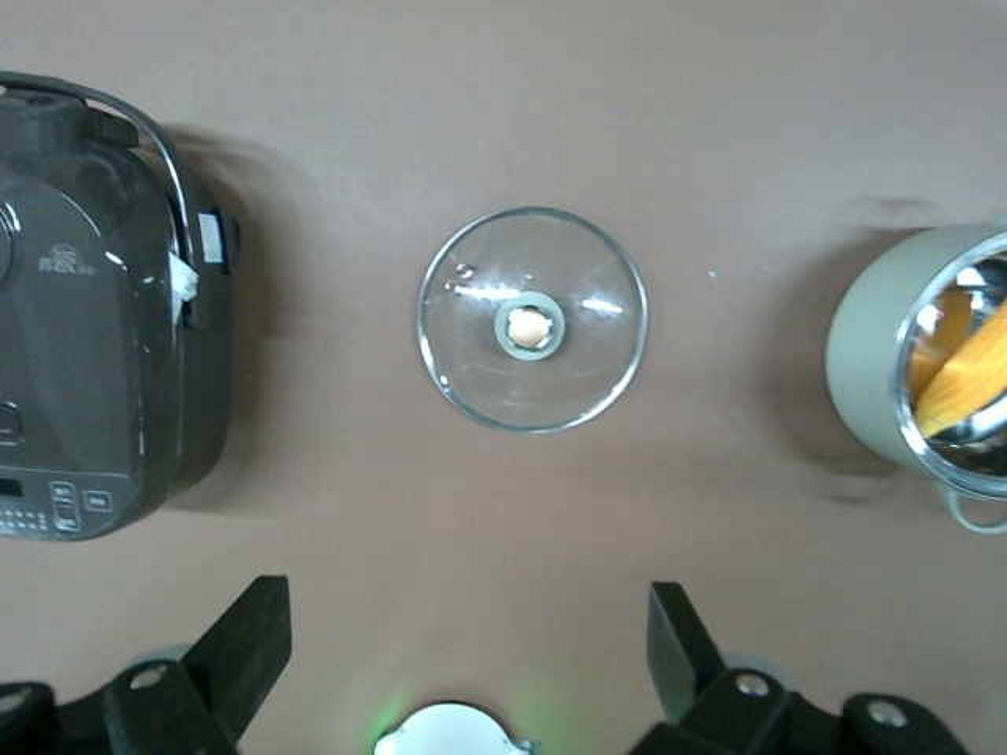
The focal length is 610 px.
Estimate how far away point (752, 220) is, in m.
0.625
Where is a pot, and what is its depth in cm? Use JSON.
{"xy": [874, 371], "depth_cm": 54.1}
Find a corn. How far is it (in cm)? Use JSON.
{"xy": [963, 376], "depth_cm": 57.7}
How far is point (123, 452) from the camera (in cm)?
48.9
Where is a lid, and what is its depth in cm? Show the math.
Position in the image: (590, 354)
Edges: (417, 307), (645, 332)
Apparent size = √((645 − 417)² + (332 − 307)²) = 229 px
Physical size ≈ 24.4 cm
Depth = focal length × physical size ÷ apparent size = 610 × 24.4 ÷ 229 = 65.0 cm
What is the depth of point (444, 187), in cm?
62.9
